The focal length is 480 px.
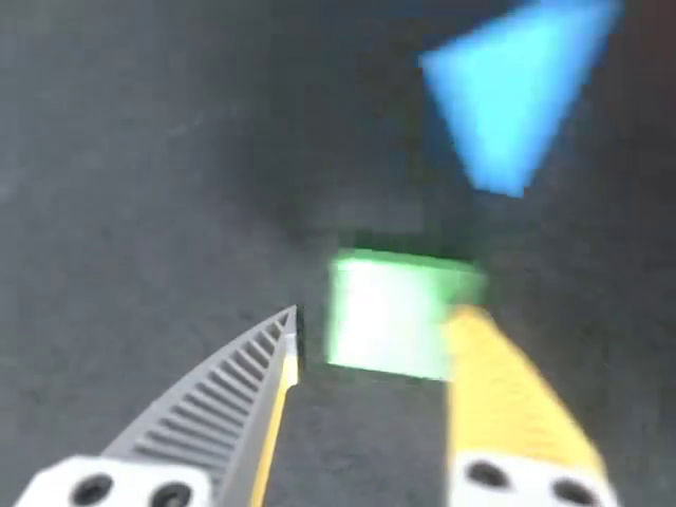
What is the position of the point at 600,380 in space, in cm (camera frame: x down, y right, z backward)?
(4.1, 8.4, -15.3)

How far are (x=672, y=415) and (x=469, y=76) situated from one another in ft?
0.424

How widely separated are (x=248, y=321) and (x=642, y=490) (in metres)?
0.150

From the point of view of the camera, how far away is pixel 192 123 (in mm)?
133

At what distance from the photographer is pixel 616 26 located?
0.380ft

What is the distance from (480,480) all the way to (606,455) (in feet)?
0.387

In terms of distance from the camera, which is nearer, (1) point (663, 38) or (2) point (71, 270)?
(1) point (663, 38)

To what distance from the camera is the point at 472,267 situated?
0.138 meters

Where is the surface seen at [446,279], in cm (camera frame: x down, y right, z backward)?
(0.7, 3.0, -13.2)

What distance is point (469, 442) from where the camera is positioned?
0.272ft

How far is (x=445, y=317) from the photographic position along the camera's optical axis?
135mm

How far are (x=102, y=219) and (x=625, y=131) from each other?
150 millimetres

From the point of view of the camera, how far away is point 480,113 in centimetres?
12.3

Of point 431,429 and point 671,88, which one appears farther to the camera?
point 431,429

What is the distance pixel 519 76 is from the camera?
0.117 metres

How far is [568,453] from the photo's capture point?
0.261 ft

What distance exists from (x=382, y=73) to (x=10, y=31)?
10.1cm

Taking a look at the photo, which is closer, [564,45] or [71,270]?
[564,45]

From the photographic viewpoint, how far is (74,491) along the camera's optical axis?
0.230ft

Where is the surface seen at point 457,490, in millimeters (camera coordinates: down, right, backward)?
(35, 18, -71)

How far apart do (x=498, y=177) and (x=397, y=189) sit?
27 millimetres
